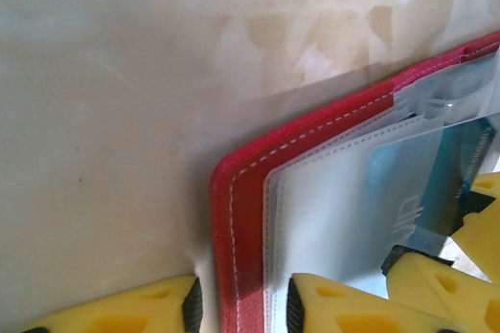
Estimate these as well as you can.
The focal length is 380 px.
1. Okay, so there's the blue VIP credit card seen at (420,177). Is the red cover seen at (237,188) farther from the camera than that, or closer?
Closer.
2. Which horizontal direction in the frame leads the red cover seen at (237,188) to the blue VIP credit card seen at (420,177)?
Right.
